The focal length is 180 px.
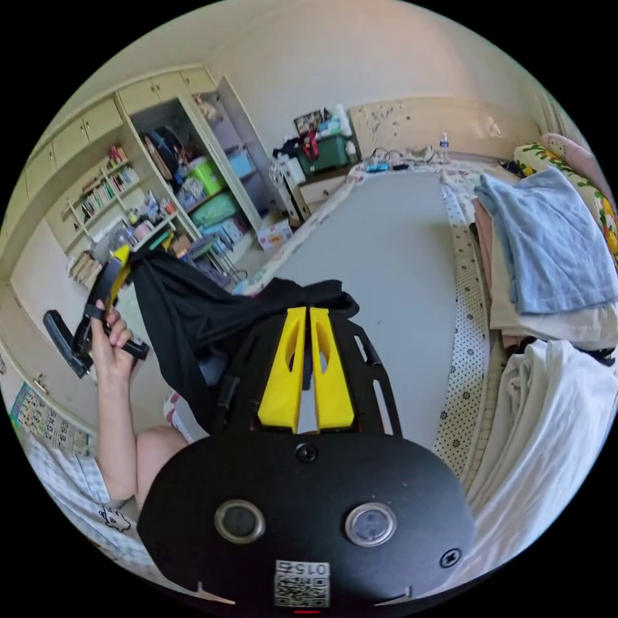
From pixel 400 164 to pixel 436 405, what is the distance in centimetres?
226.3

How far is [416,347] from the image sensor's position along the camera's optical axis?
36.1 centimetres

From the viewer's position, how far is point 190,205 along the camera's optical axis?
7.533 feet

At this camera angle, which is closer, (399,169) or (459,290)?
(459,290)

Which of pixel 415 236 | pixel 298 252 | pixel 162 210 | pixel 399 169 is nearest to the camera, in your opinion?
pixel 415 236

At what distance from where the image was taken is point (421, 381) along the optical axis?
31.3 cm

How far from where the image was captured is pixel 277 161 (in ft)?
7.107

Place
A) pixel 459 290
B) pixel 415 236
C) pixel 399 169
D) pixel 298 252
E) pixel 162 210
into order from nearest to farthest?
pixel 459 290 → pixel 415 236 → pixel 298 252 → pixel 399 169 → pixel 162 210

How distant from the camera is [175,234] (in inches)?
97.55

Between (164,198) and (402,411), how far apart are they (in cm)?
357.0

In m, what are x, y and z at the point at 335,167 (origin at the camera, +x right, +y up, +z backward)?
(0.364, 2.113, -2.153)

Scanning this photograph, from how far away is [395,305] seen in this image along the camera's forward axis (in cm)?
45.2

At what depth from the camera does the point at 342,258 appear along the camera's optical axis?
68.0 cm

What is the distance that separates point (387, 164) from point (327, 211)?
1282mm

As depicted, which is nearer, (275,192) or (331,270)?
(331,270)

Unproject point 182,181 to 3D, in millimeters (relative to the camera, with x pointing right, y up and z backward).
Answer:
(-2137, 2173, -2105)

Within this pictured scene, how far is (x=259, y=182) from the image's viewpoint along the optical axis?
3.232m

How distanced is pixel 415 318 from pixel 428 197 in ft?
2.929

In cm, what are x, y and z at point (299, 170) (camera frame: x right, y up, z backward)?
(-18.1, 217.8, -229.2)

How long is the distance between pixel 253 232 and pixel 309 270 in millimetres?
3216

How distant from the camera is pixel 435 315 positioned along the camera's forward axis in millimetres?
388

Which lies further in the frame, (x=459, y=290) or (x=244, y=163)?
(x=244, y=163)

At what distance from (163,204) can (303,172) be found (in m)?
2.266
